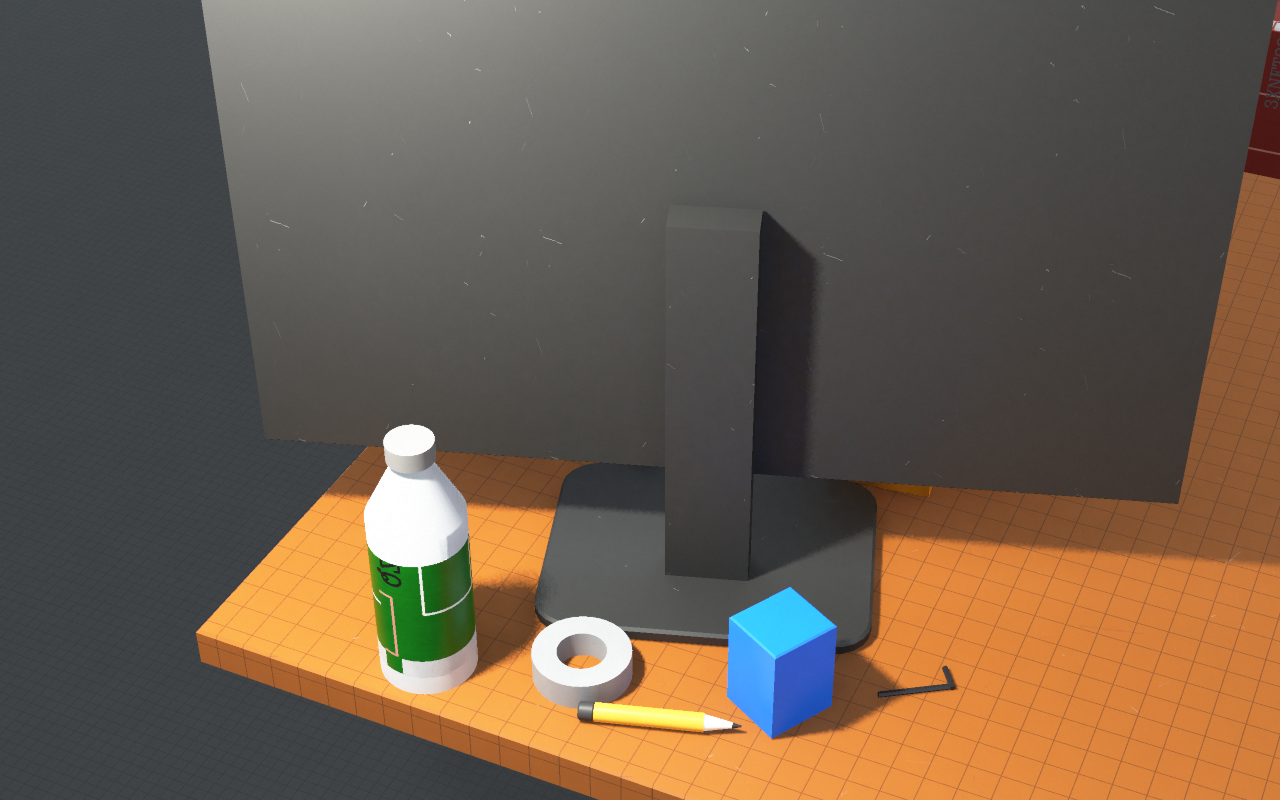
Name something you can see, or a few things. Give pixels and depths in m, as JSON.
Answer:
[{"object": "block", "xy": [781, 661], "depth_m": 1.202}, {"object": "monitor", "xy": [740, 260], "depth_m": 1.191}]

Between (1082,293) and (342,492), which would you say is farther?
(342,492)

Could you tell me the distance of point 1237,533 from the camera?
1.390 m

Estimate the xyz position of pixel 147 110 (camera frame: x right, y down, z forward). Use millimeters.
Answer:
(-813, -478, 3353)

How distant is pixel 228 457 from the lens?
260.7 cm

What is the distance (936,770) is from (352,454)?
1505 millimetres

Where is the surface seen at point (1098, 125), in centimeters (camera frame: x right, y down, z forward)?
(25.7, -15.4, 114.0)

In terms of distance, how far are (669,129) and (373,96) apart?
174 millimetres

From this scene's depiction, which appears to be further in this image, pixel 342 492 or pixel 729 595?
pixel 342 492

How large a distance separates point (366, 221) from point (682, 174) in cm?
19.9

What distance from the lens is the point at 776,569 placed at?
1.348m

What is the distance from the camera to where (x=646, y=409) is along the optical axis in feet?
4.258

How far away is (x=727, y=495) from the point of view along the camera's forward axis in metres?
1.297

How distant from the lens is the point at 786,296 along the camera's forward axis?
1.234 metres

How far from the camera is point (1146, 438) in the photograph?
4.146 ft

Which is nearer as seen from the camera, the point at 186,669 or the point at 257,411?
the point at 186,669

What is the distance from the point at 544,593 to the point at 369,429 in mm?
158

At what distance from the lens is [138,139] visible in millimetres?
3275
